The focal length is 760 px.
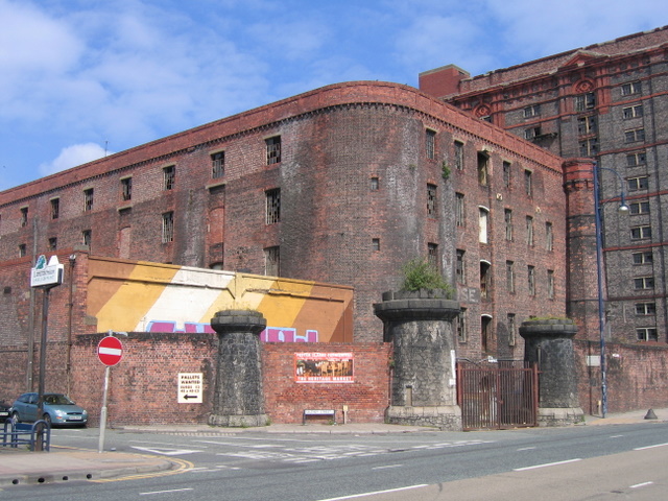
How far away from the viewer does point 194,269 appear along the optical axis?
3300cm

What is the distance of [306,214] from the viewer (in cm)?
3875

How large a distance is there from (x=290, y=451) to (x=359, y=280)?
64.3 feet

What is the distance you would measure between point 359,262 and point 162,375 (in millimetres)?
14286

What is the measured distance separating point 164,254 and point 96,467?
32913 mm

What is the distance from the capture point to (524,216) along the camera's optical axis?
48.6m

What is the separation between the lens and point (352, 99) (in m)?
38.2

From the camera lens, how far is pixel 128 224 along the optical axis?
159 feet

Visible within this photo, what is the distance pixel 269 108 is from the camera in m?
41.9

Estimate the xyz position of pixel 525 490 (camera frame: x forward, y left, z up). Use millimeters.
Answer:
(11422, -2894, -3620)

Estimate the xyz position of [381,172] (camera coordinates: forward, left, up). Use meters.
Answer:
(37.78, -2.37, 3.89)

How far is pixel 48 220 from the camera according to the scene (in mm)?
54156

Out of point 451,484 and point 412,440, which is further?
point 412,440

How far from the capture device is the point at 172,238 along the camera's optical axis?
45.9 metres

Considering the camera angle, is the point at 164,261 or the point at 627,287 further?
the point at 627,287

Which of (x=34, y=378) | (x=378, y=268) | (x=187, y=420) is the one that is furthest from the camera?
(x=378, y=268)

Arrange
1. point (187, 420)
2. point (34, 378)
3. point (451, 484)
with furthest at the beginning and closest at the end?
point (34, 378) → point (187, 420) → point (451, 484)

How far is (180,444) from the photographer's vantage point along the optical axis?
1977 centimetres

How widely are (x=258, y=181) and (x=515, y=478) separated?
31.2 metres

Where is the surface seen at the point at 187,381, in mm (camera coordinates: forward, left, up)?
(25188, 4887, -4365)

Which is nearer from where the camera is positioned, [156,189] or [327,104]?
[327,104]

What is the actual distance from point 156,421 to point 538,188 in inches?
1319

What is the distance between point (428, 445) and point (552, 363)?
11025mm
